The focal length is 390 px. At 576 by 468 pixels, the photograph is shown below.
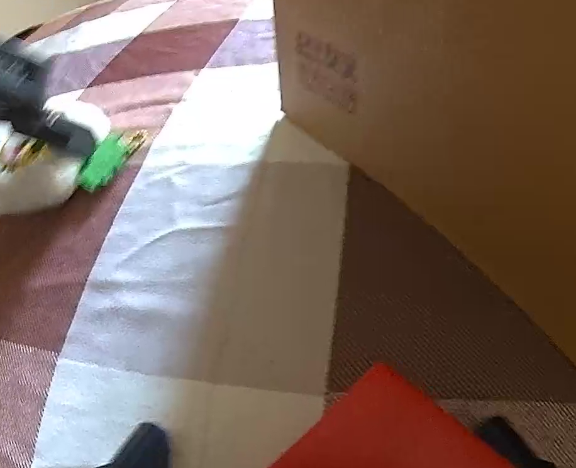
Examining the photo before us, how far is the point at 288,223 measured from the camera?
0.487 ft

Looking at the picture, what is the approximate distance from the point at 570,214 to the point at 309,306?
0.086 meters

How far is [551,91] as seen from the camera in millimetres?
73

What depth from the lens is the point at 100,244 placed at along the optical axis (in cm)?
15.3

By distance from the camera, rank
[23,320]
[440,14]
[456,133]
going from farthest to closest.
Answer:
1. [23,320]
2. [456,133]
3. [440,14]

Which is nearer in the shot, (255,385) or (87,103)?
(255,385)

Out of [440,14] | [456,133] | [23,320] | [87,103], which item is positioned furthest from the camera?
[87,103]

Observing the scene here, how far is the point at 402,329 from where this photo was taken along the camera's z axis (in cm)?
11.7

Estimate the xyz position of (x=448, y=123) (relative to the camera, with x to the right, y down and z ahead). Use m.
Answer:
(0.048, -0.036, 0.110)

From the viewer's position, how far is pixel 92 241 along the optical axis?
15.5 cm

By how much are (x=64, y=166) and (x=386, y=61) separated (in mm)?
150

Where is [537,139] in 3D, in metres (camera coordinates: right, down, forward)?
(0.063, -0.028, 0.084)

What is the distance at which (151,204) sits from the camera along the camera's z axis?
0.163 m

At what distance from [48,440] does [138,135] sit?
0.514 ft

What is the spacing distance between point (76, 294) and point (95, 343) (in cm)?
2.7

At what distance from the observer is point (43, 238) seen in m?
0.161

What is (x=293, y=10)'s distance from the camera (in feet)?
0.480

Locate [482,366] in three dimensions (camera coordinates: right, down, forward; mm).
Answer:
(62, 40, 106)

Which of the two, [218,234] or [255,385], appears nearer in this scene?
[255,385]

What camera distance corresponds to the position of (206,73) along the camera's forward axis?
0.234 m

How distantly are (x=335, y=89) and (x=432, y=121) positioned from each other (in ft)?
0.164

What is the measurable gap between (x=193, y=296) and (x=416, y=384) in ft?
0.263

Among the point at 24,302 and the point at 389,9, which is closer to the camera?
the point at 389,9
